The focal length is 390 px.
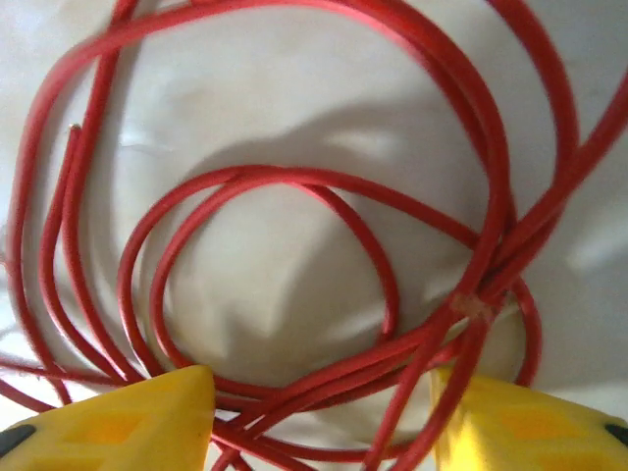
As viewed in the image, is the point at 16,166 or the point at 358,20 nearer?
the point at 358,20

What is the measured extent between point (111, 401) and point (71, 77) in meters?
0.067

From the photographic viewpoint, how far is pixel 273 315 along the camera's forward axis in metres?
0.092

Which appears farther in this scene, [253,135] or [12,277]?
[12,277]

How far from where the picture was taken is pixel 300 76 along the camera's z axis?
0.074 metres

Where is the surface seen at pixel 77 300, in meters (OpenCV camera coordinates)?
(-0.062, 0.016, 0.100)

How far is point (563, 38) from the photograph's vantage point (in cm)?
6.5

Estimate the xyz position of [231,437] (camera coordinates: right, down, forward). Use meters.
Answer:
(-0.021, 0.050, 0.097)

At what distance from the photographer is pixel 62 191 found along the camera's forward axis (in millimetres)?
89

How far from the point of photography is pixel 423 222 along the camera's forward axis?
0.259ft

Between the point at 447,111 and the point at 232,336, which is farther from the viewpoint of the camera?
the point at 232,336

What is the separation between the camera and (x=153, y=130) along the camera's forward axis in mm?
82

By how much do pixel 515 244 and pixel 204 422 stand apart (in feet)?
0.248

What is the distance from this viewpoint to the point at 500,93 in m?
0.069

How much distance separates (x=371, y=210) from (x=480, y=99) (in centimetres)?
2.9

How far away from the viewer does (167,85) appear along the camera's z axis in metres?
0.078

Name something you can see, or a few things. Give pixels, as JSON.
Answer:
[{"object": "red cables", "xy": [478, 295]}]

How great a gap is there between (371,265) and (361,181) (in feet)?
0.063
